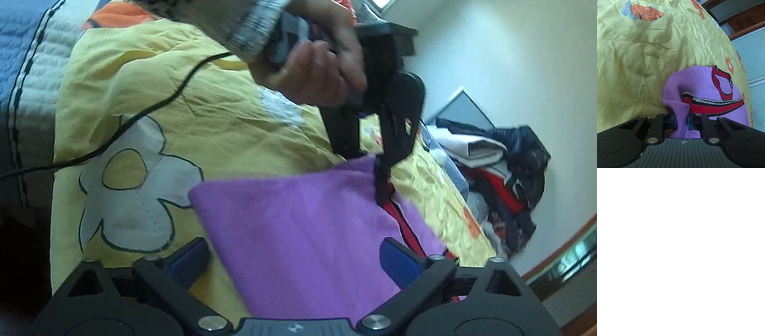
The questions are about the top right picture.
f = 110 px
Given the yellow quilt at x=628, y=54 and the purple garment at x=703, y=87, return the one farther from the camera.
The purple garment is farther.
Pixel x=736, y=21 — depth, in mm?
Estimated at 1919 millimeters.
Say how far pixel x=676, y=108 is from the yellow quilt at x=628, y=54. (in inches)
Around 3.5 inches.
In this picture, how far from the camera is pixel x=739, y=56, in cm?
Estimated at 84.1 centimeters.
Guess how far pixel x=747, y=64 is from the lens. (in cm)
It's 111.0 centimeters away.
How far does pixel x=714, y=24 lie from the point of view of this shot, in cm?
Approximately 52.4 centimeters.
